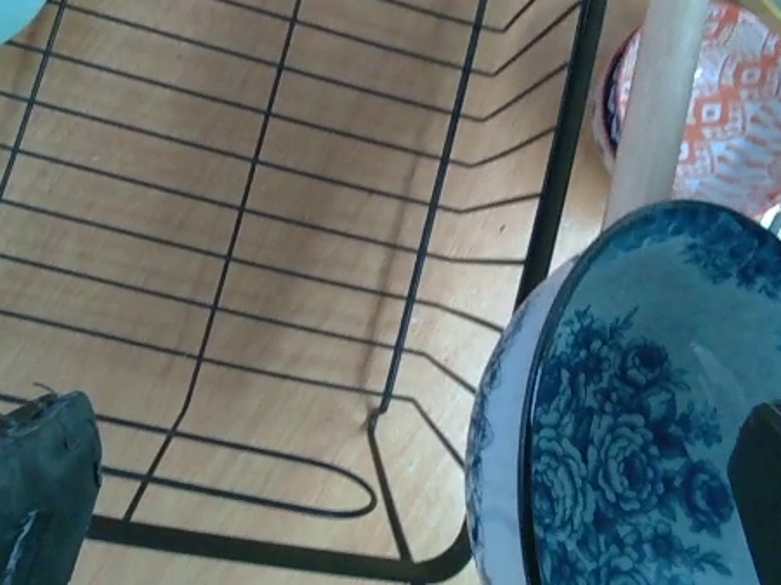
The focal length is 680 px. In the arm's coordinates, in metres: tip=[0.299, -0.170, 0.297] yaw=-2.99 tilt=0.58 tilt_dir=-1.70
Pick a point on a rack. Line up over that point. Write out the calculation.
Rack: at (259, 174)
Going straight down, the gripper lands at: (324, 309)
Gap right in the image ≈ -0.037 m
Gap up in the image ≈ 0.073 m
Image right, in the arm's axes = (cos(yaw), sin(yaw)) = (cos(-2.99), sin(-2.99)) = (-0.989, -0.151)
Image up, in the arm's axes = (-sin(yaw), cos(yaw)) = (0.151, -0.989)
Move = gap right × image right + gap up × image up = -0.037 × (-0.989, -0.151) + 0.073 × (0.151, -0.989) = (0.048, -0.067) m
New position = tip + move = (0.299, -0.170) + (0.048, -0.067) = (0.347, -0.237) m
Distance to move = √(0.048² + (-0.067)²) = 0.082 m
Lined up before the move (within 0.02 m)? 0.082 ≥ 0.02, so no
